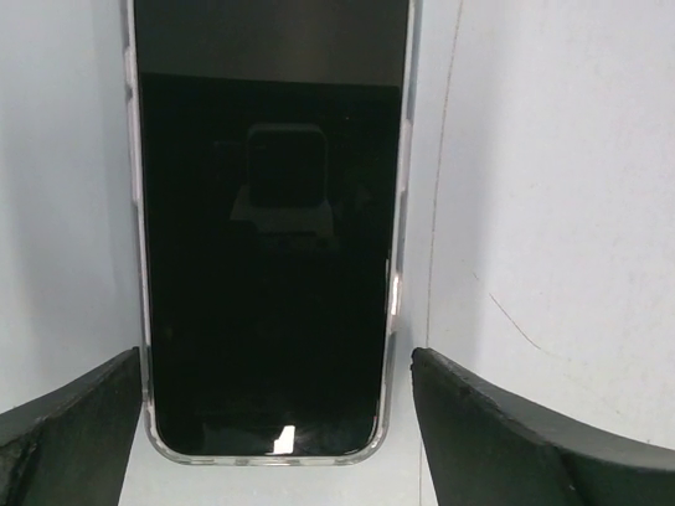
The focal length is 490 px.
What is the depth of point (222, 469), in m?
0.161
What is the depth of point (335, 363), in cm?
14.5
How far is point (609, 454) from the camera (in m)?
0.074
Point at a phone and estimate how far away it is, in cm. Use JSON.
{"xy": [271, 207], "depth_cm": 13.3}
